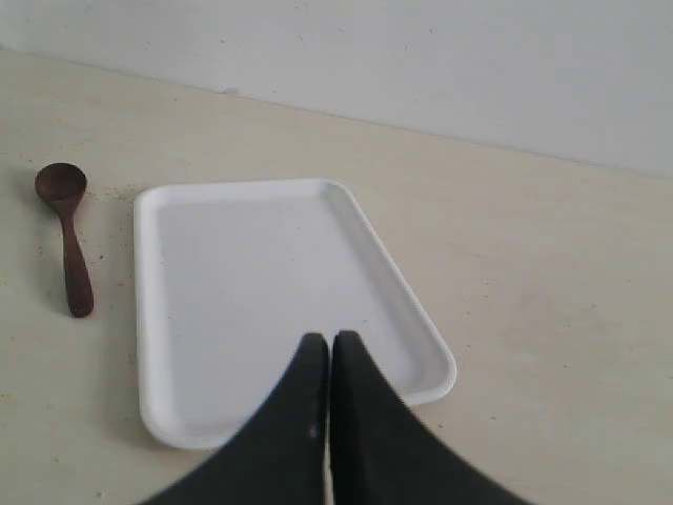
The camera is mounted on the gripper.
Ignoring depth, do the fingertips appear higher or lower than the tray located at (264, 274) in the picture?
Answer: lower
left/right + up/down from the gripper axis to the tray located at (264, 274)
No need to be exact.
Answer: left by 0.05 m / down by 0.10 m
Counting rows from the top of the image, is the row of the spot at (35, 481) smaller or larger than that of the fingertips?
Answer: larger
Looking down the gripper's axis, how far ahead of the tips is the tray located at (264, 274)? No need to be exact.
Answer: ~0.27 m
